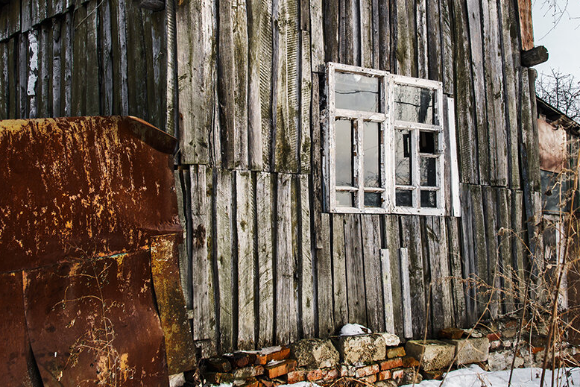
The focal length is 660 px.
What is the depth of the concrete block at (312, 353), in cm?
523.4
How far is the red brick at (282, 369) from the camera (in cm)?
504.3
